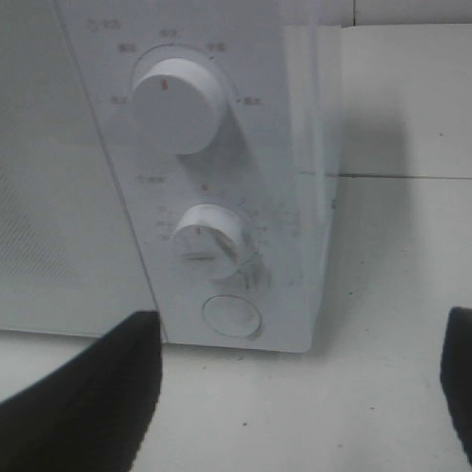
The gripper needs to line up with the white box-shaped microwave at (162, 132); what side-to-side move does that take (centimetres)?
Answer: 5.7 cm left, roughly.
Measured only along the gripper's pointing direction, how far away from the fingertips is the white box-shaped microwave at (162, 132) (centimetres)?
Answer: Approx. 10.8 cm.
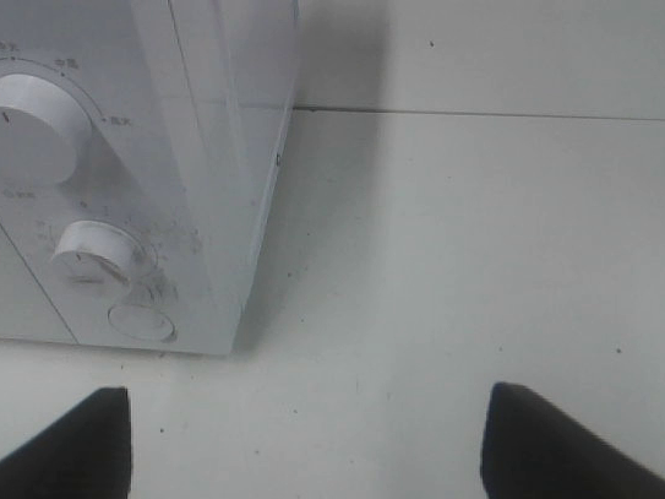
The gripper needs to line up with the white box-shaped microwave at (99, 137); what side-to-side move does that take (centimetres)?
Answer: 7.6 cm left, roughly.
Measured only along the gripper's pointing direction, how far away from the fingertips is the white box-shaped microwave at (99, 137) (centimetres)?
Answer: Approx. 13.5 cm.
